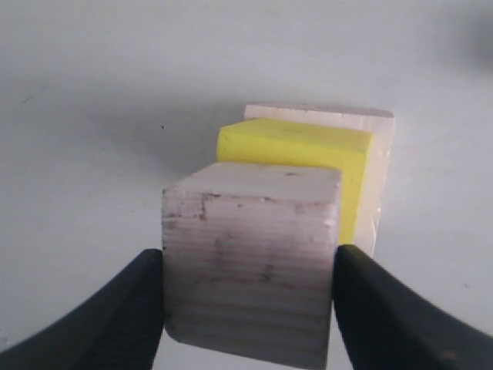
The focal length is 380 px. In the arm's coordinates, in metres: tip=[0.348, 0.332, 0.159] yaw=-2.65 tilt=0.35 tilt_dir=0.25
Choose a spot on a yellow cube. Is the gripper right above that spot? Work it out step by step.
Yellow cube: at (263, 140)
Going straight down, the gripper lands at: (250, 276)
Error right in the picture ≈ -0.009 m, ignoring height (the point only appears right of the landing spot because of the viewpoint)
Error up in the picture ≈ 0.036 m
Picture right, in the arm's axes = (cos(yaw), sin(yaw)) = (cos(-2.65), sin(-2.65)) = (-0.882, -0.472)
Picture up, in the arm's axes = (-sin(yaw), cos(yaw)) = (0.472, -0.882)
Move = error right · picture right + error up · picture up = -0.009 · (-0.882, -0.472) + 0.036 · (0.472, -0.882) = (0.025, -0.028) m
Target = tip + move = (0.348, 0.332) + (0.025, -0.028) = (0.373, 0.304) m
Length of the move = √(0.025² + (-0.028)²) = 0.038 m
Lined up (within 0.02 m)? 0.038 ≥ 0.02, so no
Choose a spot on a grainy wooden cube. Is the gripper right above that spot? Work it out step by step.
Grainy wooden cube: at (250, 229)
Going straight down, the gripper lands at: (250, 276)
Error right in the picture ≈ 0.002 m
Error up in the picture ≈ 0.021 m
Picture right, in the arm's axes = (cos(yaw), sin(yaw)) = (cos(-2.65), sin(-2.65)) = (-0.882, -0.472)
Picture up, in the arm's axes = (-sin(yaw), cos(yaw)) = (0.472, -0.882)
Move = error right · picture right + error up · picture up = 0.002 · (-0.882, -0.472) + 0.021 · (0.472, -0.882) = (0.008, -0.019) m
Target = tip + move = (0.348, 0.332) + (0.008, -0.019) = (0.356, 0.313) m
Length of the move = √(0.008² + (-0.019)²) = 0.021 m
Lined up (within 0.02 m)? 0.021 ≥ 0.02, so no
